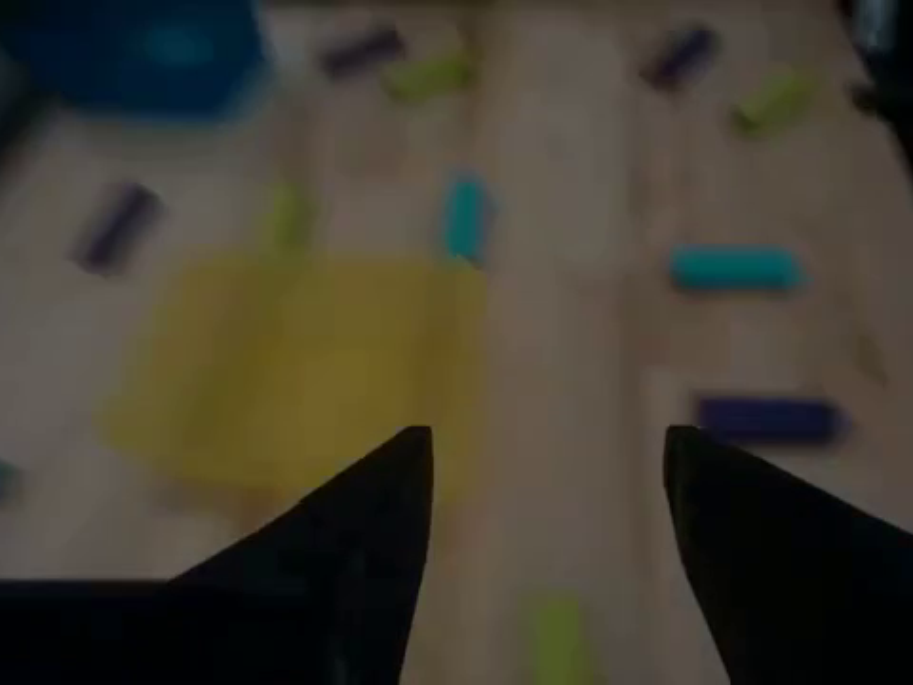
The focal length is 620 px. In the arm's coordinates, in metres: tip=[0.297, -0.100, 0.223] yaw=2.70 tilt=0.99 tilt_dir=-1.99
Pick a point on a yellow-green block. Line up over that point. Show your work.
Yellow-green block: pixel (560, 640)
Where the gripper would land: (532, 672)
Offset right in the image ≈ 0.013 m
Offset up in the image ≈ 0.012 m
Image right, in the arm's axes = (cos(yaw), sin(yaw)) = (cos(2.70), sin(2.70)) = (-0.904, 0.427)
Image up, in the arm's axes = (-sin(yaw), cos(yaw)) = (-0.427, -0.904)
Move = offset right · image right + offset up · image up = 0.013 · (-0.904, 0.427) + 0.012 · (-0.427, -0.904) = (-0.017, -0.005) m
New position = tip + move = (0.297, -0.100) + (-0.017, -0.005) = (0.280, -0.105) m
Length of the move = √((-0.017)² + (-0.005)²) = 0.018 m
Lined up to begin with (within 0.02 m)? 0.018 < 0.02, so yes
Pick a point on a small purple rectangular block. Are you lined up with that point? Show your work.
Small purple rectangular block: pixel (742, 419)
Where the gripper would land: (532, 672)
Offset right in the image ≈ 0.119 m
Offset up in the image ≈ 0.119 m
Image right, in the arm's axes = (cos(yaw), sin(yaw)) = (cos(2.70), sin(2.70)) = (-0.904, 0.427)
Image up, in the arm's axes = (-sin(yaw), cos(yaw)) = (-0.427, -0.904)
Move = offset right · image right + offset up · image up = 0.119 · (-0.904, 0.427) + 0.119 · (-0.427, -0.904) = (-0.158, -0.057) m
New position = tip + move = (0.297, -0.100) + (-0.158, -0.057) = (0.139, -0.157) m
Length of the move = √((-0.158)² + (-0.057)²) = 0.168 m
Lined up (within 0.02 m)? 0.168 ≥ 0.02, so no
